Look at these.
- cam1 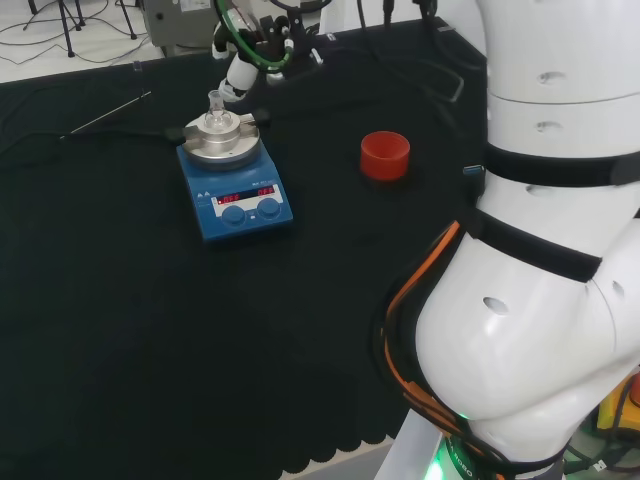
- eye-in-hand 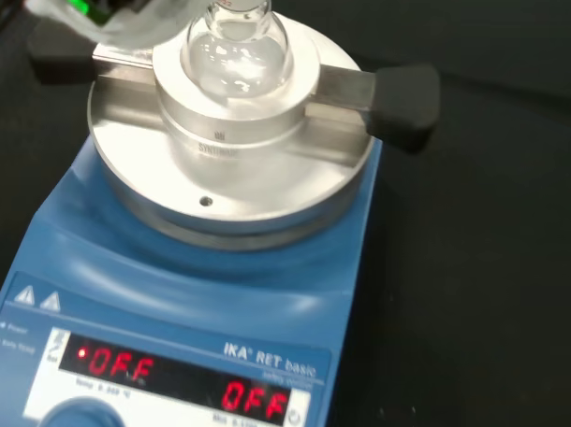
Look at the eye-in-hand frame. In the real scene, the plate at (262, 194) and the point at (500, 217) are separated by 19.3 cm, point to point.
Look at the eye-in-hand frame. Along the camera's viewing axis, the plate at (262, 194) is 25.7 cm out.
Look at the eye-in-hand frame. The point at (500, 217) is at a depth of 37.7 cm.
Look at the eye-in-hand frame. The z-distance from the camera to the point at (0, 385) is 25.4 cm.
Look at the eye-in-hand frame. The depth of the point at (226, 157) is 25.8 cm.
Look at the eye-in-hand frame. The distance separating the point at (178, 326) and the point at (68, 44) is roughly 14.2 cm.
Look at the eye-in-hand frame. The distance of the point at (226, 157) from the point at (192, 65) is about 4.2 cm.
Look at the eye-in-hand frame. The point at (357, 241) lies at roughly 28.3 cm from the camera.
